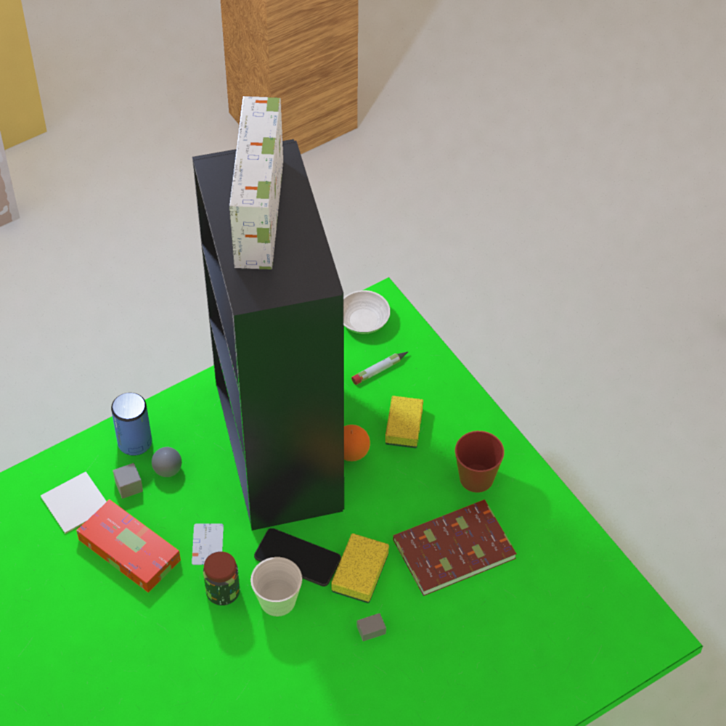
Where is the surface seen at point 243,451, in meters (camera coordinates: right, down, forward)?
(-0.210, 0.156, 3.059)

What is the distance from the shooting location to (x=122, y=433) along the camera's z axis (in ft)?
10.687

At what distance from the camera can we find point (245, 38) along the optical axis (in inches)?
172.33

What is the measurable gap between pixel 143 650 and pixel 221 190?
0.832 meters

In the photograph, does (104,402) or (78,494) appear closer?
(78,494)

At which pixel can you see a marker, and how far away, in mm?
[377,368], 3422 mm

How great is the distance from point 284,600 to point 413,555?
26.7 centimetres

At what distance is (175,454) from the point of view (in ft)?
10.685

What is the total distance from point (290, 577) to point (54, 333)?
1.404 meters

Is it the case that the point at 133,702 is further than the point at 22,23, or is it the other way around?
the point at 22,23

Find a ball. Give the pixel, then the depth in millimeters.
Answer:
(166, 462), 3245 millimeters

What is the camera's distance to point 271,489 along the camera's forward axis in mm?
3124

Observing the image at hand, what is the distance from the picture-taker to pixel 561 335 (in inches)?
169.01

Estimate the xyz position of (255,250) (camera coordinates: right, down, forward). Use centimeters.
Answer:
(-16.7, -17.5, 272.3)

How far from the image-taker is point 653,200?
4.559 meters

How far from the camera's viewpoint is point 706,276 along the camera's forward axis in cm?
440.8

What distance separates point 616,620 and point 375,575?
1.433ft

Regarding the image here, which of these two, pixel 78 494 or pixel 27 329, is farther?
pixel 27 329

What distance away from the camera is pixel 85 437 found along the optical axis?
3340 millimetres
